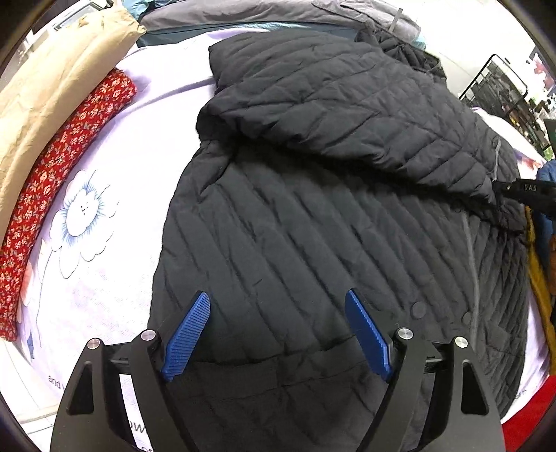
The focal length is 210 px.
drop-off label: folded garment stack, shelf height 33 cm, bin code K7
How far away from the viewer does the lilac sheet at (114, 195) sit? I need it in centimetres. No need to be exact.
=> about 18 cm
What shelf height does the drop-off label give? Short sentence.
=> The label gives a shelf height of 33 cm.
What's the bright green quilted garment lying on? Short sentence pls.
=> The quilted garment is actually black, and it's lying on a pale sheet with a flower print.
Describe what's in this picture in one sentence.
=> A black quilted garment is spread out and partly folded over on a pale flower-print sheet, with black gripper fingers with blue pads in the foreground and a red patterned fabric at the left.
What is the true 3D distance from the lilac sheet at (114, 195) to the surface at (329, 90)? I need it in centimetres. No need to be exact.
=> about 24 cm
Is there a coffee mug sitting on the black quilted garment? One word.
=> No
